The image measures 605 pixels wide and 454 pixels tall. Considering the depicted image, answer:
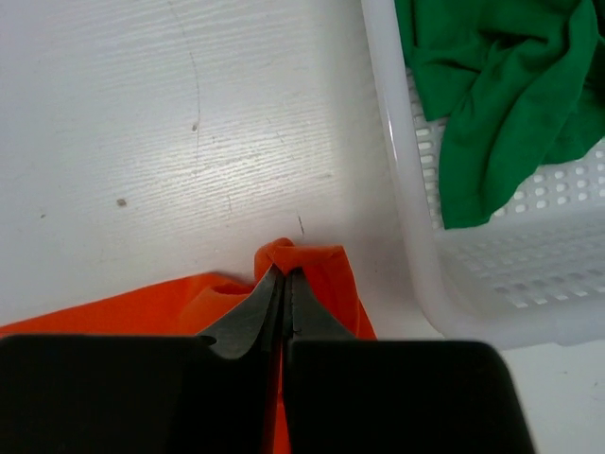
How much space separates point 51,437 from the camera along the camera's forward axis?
2.9 cm

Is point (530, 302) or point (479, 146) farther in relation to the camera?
point (479, 146)

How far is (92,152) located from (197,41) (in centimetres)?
10.6

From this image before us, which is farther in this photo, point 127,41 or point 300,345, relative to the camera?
point 127,41

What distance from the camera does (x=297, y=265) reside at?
0.474 ft

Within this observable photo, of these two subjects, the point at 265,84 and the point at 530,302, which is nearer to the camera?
the point at 530,302

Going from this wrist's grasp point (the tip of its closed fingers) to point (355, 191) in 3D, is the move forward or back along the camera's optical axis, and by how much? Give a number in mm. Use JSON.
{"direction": "forward", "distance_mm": 115}

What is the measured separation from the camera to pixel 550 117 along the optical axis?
0.226m

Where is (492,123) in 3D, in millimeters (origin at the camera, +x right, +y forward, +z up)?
(120, 232, 69)

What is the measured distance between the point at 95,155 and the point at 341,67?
182 millimetres

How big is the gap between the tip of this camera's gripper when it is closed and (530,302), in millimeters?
124

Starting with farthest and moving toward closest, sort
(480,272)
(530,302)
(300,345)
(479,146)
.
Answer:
1. (479,146)
2. (480,272)
3. (530,302)
4. (300,345)

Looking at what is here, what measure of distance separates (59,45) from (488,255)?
12.53 inches

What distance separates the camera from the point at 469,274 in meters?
0.218

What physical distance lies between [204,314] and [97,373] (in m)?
0.219

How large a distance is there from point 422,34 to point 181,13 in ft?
0.528

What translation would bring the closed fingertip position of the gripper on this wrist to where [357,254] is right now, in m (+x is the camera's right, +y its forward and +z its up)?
(0.046, 0.119, 0.001)

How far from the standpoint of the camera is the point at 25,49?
0.812ft

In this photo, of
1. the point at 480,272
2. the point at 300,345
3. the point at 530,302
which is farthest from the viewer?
the point at 480,272

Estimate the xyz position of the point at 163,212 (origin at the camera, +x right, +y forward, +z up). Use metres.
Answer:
(-0.098, 0.260, 0.014)

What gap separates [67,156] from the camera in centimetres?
25.4

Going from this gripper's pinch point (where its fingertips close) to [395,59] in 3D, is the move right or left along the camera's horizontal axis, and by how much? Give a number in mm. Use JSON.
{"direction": "right", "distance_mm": 46}

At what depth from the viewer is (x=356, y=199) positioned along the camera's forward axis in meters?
0.265

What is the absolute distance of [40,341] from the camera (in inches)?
1.32

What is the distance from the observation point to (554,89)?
214mm

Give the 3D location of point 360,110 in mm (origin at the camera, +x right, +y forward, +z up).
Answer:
(41, 260, 86)

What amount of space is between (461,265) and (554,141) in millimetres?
104
